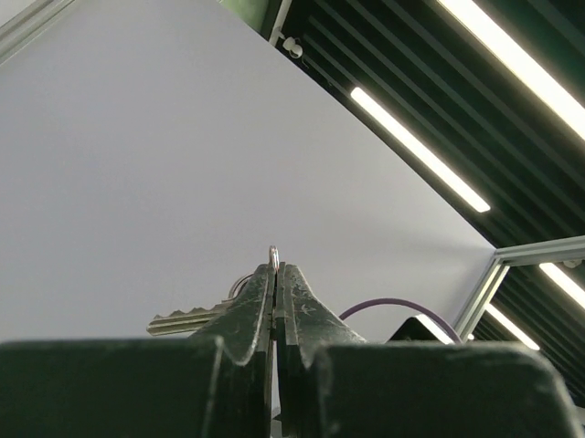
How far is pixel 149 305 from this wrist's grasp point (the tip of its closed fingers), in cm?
61.2

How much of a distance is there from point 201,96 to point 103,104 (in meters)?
0.18

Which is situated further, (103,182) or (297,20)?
(297,20)

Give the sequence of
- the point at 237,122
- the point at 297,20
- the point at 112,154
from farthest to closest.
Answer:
the point at 297,20, the point at 237,122, the point at 112,154

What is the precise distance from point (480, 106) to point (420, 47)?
449 millimetres

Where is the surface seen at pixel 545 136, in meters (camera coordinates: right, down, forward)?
(1.292, -0.423, 2.019)

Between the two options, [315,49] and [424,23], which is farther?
[315,49]

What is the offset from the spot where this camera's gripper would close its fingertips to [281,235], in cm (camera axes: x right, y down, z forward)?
(-1.8, 1.3, 62.5)

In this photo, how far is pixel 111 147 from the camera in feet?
2.37

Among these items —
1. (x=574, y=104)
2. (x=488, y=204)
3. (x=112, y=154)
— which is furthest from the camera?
(x=488, y=204)

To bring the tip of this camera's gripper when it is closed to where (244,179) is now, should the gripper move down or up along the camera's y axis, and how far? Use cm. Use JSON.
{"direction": "up", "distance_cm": 9.8}

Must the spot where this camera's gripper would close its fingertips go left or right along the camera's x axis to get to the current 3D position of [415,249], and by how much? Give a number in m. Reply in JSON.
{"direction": "right", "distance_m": 0.267}

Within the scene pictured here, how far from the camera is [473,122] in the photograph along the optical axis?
2.30 m

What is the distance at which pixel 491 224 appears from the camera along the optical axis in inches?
112.46

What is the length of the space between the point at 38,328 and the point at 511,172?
96.31 inches

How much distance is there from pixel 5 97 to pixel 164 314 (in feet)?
1.59

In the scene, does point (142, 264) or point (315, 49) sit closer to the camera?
point (142, 264)

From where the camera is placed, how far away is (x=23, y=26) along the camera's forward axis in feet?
2.31

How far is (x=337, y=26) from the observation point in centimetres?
242.6

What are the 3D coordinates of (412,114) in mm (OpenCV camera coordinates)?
(763, -665, 2513)

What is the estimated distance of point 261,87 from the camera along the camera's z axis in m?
0.82

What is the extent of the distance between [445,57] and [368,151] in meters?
1.43

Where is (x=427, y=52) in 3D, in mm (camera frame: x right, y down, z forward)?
(723, -895, 2119)

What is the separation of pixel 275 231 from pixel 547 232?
240.7cm

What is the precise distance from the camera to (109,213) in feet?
2.30

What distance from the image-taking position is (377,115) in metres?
2.73

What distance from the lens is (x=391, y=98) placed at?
2569 millimetres
